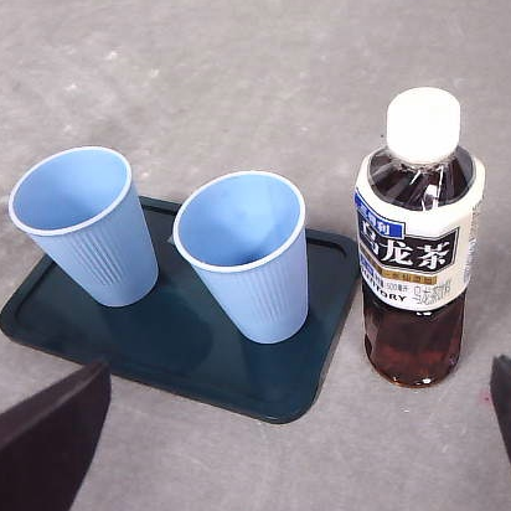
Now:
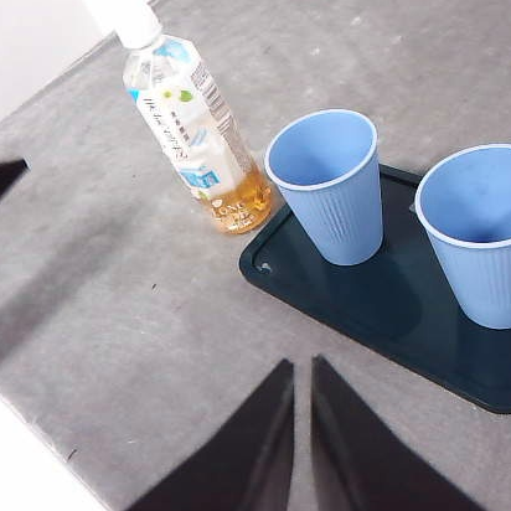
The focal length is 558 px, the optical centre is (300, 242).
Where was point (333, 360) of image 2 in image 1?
[116, 408]
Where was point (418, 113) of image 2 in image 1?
[183, 145]
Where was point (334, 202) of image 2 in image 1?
[93, 243]
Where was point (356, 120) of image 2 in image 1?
[108, 157]
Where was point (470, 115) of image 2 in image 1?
[231, 144]
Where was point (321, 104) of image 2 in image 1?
[81, 141]
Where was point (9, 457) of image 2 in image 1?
out of view
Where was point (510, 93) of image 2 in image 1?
[264, 122]
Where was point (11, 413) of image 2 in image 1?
out of view
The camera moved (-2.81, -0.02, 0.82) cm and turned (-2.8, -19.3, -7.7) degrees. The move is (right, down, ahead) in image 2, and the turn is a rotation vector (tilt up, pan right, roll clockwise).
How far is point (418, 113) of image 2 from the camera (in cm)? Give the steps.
Same point in image 1: (183, 145)
Lens distortion: small
With the camera's turn undone = (183, 145) rotated by (2.8, 19.3, 7.7) degrees = (388, 115)
Shift in x = 388 − 418 = -30 px
Pixels from centre = 388 − 300 = 88 px
Depth = (focal length × move right − pixels from centre × move ahead) ÷ shift = (558 × (-2.81) − 88 × 0.82) ÷ (-30) = (-1567.98 − 72.16) ÷ (-30) = -1640.14 ÷ (-30) = 54.7 cm
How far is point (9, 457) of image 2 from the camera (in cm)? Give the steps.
Same point in image 1: out of view, so can't triangulate
Estimated depth ≈ 44.8 cm
